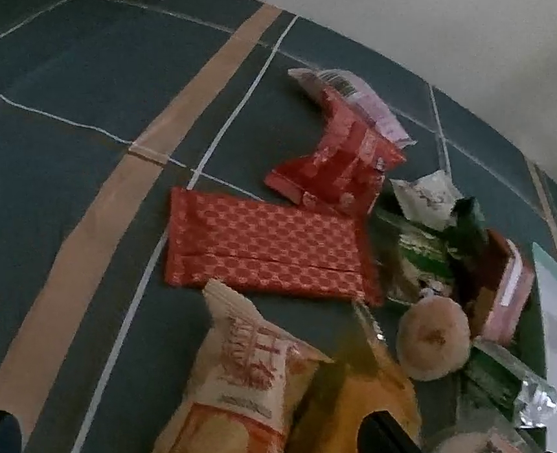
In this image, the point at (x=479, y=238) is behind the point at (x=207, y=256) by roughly 4.2 centimetres.
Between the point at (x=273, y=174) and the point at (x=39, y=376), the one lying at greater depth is the point at (x=273, y=174).
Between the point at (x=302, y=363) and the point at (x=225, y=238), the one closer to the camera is the point at (x=302, y=363).
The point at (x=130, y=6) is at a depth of 36.5 centimetres.
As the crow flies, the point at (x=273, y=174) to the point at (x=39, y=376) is 17.4 centimetres.
